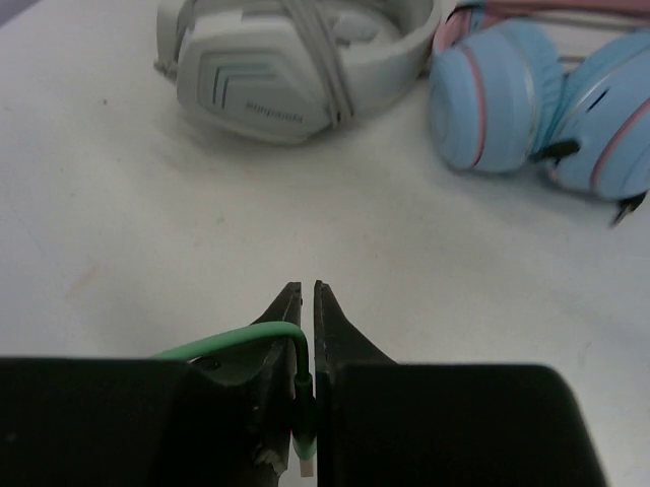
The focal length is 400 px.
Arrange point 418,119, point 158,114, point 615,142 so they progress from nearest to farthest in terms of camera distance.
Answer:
point 615,142, point 418,119, point 158,114

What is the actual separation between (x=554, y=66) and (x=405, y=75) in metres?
0.10

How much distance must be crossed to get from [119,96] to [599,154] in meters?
0.39

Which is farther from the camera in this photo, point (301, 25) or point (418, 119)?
point (418, 119)

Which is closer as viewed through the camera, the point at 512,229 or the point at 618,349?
the point at 618,349

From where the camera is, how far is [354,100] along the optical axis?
0.844 ft

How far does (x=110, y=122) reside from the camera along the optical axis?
14.15 inches

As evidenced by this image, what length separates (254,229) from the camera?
27.6cm

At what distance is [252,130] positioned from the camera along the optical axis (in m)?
0.27

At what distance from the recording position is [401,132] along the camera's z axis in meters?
0.29

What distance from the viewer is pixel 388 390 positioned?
0.03 m

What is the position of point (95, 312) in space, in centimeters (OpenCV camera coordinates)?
(-15.8, 4.4, 27.2)

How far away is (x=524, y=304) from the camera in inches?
8.62

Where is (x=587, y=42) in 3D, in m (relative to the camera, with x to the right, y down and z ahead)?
(0.190, -0.151, 0.285)

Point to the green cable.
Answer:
(245, 338)

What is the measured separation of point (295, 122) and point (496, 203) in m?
0.14

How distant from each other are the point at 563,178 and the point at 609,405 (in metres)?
0.12

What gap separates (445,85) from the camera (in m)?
0.22
